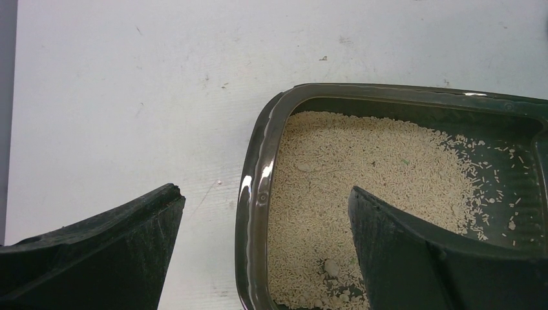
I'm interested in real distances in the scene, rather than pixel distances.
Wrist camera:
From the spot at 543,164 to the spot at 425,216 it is 13.5 cm.
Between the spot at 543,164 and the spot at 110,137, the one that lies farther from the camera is the spot at 110,137.
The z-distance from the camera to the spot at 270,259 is 31.5 cm.
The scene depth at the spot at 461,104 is 25.9 cm.
